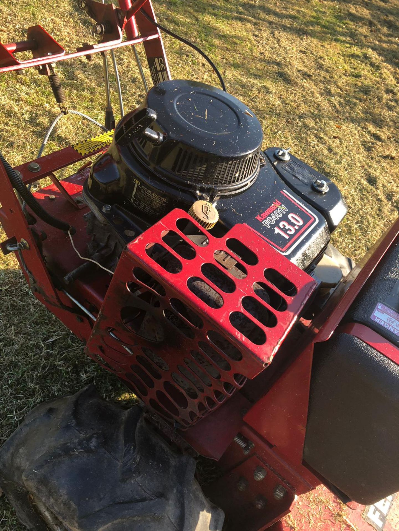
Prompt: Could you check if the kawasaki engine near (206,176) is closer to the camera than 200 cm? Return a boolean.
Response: True

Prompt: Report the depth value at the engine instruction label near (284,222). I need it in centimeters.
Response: The engine instruction label near (284,222) lies at roughly 100.3 cm from the camera.

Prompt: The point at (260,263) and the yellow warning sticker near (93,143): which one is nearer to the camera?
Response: Comparing how far the point at (260,263) and the yellow warning sticker near (93,143) are from the camera, the nearer is the point at (260,263).

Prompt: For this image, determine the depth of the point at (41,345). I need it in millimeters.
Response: From where the picture was taken, the point at (41,345) is about 1314 mm away.

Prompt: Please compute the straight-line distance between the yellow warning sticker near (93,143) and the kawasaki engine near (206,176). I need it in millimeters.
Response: The Euclidean distance from the yellow warning sticker near (93,143) to the kawasaki engine near (206,176) measures 318 mm.

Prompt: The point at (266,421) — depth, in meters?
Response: In camera coordinates, the point at (266,421) has a depth of 0.966 m.

